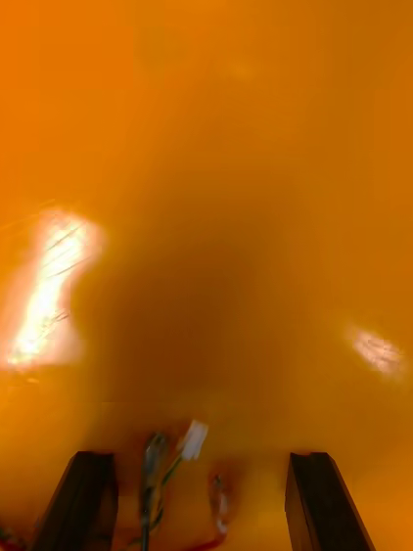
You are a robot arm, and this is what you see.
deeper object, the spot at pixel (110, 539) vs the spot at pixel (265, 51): spot at pixel (110, 539)
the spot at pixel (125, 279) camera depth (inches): 3
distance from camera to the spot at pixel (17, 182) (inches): 3
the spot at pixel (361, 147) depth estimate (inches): 3
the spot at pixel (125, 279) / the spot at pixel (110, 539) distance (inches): 3
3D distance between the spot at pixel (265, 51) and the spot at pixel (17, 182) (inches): 2
